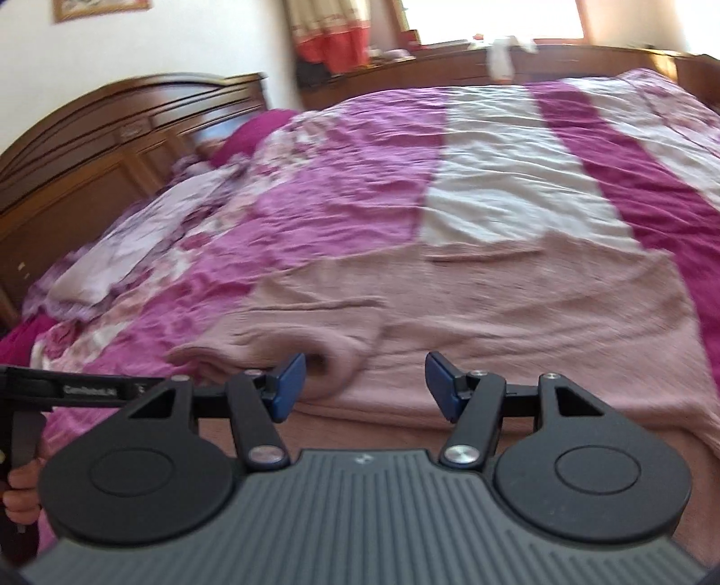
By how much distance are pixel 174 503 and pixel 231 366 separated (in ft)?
0.822

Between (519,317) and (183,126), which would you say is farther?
(183,126)

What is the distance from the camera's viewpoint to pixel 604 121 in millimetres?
653

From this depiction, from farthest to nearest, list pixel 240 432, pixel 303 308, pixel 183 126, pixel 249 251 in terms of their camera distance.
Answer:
1. pixel 183 126
2. pixel 249 251
3. pixel 303 308
4. pixel 240 432

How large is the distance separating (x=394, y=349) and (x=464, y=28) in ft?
9.273

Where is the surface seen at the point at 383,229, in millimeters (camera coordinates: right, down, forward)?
(25, -69, 480)

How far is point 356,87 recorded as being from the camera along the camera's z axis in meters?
2.163

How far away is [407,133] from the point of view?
90.0 centimetres

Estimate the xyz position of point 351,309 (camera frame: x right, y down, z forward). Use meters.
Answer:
(-0.013, 0.029, 0.306)

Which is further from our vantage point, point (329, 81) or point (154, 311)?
point (329, 81)

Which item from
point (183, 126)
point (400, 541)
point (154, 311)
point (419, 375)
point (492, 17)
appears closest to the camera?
point (400, 541)

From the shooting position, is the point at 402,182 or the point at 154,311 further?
the point at 402,182

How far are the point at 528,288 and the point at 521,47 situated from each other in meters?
2.193

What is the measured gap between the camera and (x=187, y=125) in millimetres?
1352

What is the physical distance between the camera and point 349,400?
23.1 centimetres

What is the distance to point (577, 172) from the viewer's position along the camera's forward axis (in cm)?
46.4

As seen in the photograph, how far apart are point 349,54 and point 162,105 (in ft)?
4.802

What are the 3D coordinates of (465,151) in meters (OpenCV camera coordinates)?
(0.224, -0.285, 0.695)

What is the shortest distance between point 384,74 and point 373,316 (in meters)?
2.307

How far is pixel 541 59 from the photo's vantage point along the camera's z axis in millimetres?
1626

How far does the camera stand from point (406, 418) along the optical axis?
0.207m

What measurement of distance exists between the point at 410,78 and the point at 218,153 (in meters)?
1.512

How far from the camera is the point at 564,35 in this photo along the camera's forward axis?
1740 millimetres
